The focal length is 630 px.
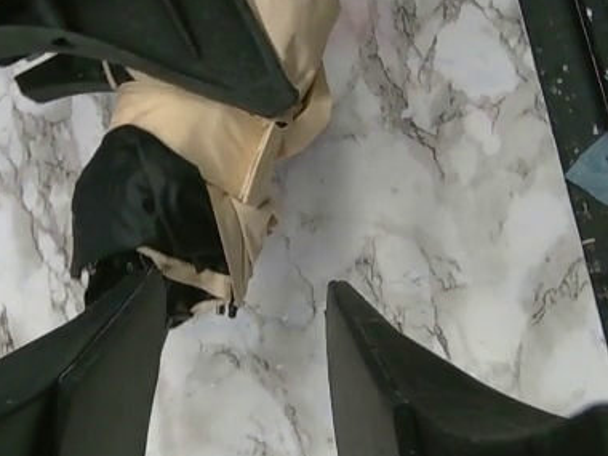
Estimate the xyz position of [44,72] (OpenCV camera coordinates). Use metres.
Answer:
(-0.113, -0.068, 0.265)

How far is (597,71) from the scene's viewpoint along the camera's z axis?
341 mm

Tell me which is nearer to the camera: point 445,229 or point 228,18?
point 228,18

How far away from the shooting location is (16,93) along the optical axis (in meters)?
0.458

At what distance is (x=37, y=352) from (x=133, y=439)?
0.119 ft

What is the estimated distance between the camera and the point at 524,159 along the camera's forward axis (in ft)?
1.129

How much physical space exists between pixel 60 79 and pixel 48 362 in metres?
0.207

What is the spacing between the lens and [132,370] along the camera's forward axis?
11.7cm

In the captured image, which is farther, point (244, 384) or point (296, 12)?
point (244, 384)

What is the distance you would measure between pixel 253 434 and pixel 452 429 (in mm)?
327

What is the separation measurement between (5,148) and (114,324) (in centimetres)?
40.5

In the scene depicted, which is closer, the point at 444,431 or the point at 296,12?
the point at 444,431

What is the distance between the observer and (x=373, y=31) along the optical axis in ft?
1.243

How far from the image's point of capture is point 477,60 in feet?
1.175

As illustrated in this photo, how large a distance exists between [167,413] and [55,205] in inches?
6.57

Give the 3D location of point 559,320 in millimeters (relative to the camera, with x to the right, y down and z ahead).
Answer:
(131, 48, 329)

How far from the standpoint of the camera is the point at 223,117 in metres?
0.222

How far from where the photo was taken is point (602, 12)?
13.50 inches

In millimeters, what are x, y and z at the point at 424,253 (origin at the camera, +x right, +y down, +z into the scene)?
(67, 14, 354)

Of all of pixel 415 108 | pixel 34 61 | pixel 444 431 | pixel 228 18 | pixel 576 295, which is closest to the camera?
pixel 444 431

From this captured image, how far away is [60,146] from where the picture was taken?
0.440m

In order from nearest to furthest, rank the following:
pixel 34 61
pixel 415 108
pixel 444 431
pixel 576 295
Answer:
1. pixel 444 431
2. pixel 34 61
3. pixel 576 295
4. pixel 415 108

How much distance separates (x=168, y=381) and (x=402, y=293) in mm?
156
